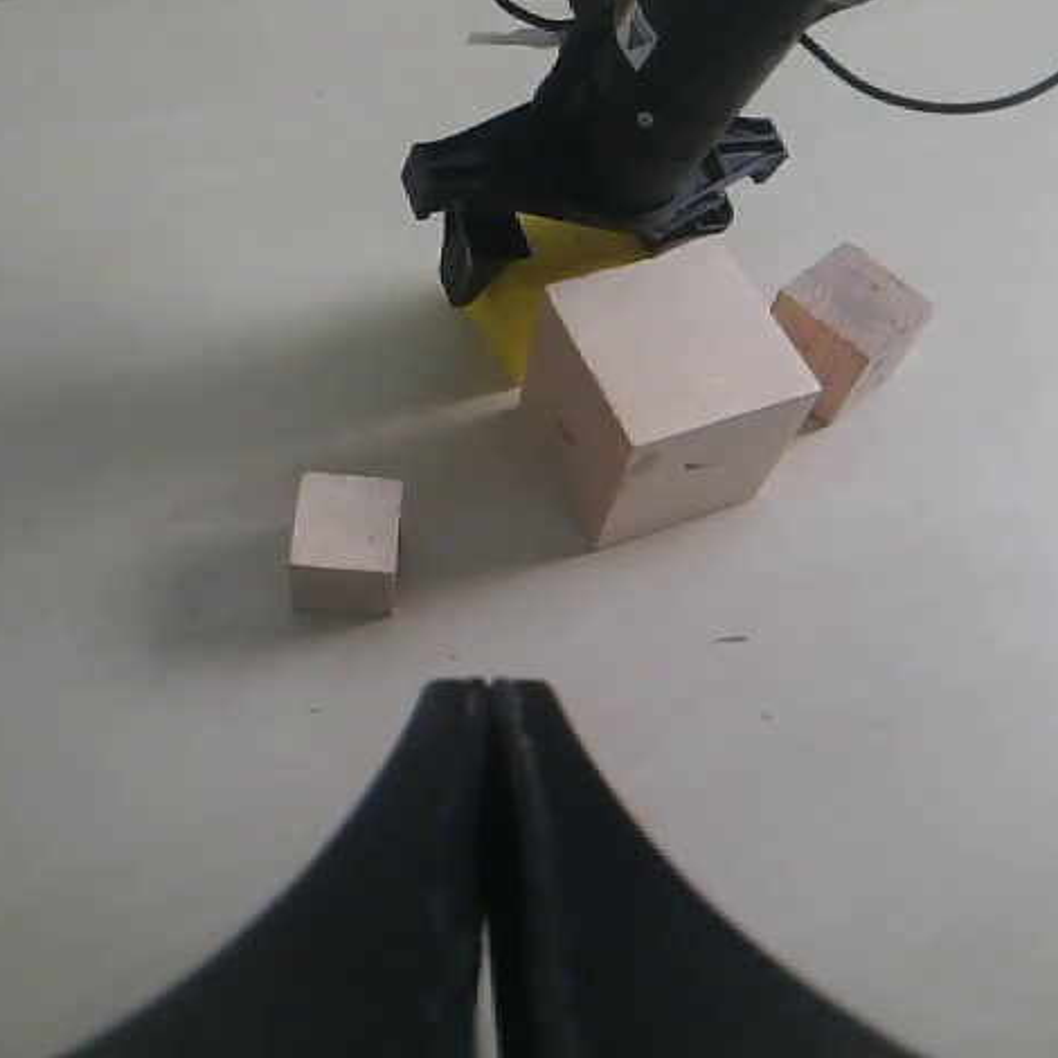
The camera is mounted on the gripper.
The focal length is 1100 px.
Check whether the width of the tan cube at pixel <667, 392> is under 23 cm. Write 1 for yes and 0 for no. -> 1
